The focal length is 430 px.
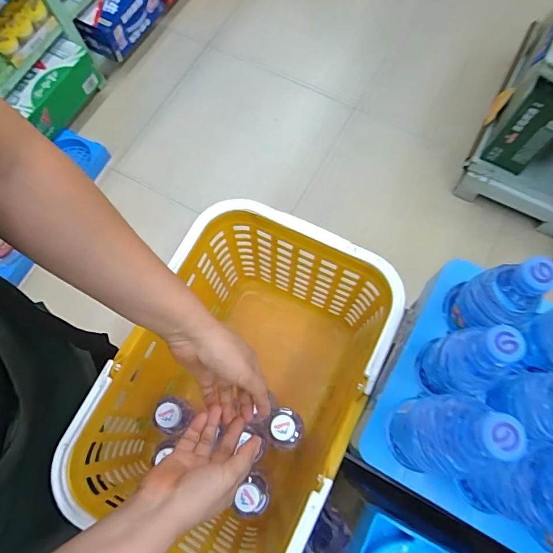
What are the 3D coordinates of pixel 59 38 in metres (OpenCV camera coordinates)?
(-0.671, -0.736, 1.344)

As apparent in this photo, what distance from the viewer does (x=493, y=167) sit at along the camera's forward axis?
4.057 ft

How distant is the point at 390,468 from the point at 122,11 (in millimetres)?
1574

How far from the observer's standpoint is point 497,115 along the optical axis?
1279mm

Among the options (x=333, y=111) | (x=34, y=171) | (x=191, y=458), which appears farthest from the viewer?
(x=333, y=111)

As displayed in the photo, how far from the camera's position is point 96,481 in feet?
1.764

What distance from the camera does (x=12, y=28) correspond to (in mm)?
1233

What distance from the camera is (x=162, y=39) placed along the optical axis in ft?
5.484

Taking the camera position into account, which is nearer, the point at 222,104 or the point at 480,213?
the point at 480,213

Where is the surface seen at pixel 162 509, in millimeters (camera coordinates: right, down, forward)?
(-91, 187, 338)

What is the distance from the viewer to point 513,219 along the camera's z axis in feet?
4.431

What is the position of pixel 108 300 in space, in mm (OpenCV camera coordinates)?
(-145, 21, 369)

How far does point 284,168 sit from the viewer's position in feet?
5.753

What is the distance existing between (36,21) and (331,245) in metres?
1.226

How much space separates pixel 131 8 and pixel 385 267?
138.7cm

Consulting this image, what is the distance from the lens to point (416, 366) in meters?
0.485

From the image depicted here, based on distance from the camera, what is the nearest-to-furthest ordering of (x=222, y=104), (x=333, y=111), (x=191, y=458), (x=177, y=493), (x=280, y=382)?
(x=177, y=493)
(x=191, y=458)
(x=280, y=382)
(x=333, y=111)
(x=222, y=104)

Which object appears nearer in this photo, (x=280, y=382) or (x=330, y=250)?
(x=330, y=250)

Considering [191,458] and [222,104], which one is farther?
[222,104]

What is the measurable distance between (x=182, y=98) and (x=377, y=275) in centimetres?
150.5

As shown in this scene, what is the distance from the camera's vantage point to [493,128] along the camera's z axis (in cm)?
124.9

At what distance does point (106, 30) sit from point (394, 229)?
1.190m

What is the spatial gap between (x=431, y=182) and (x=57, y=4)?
1.279 meters
